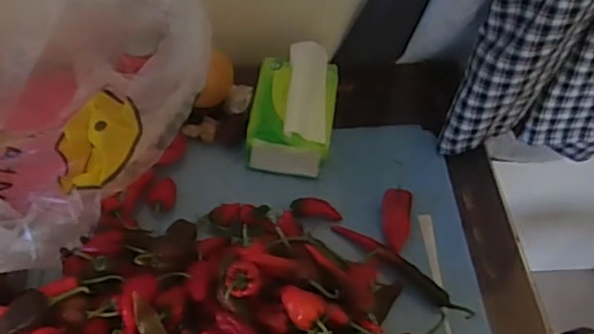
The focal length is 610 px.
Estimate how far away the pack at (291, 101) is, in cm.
75.4
